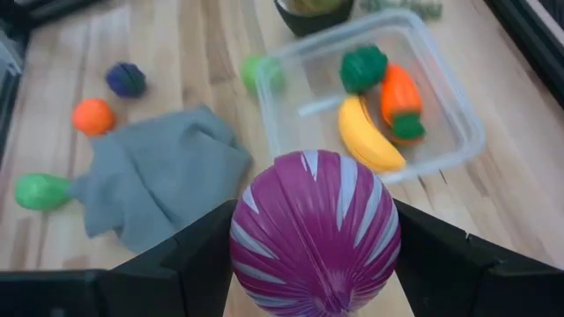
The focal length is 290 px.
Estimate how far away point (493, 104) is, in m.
0.293
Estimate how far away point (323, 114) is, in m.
0.338
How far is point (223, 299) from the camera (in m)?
0.086
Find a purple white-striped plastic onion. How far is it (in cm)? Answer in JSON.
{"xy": [315, 231], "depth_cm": 7.1}
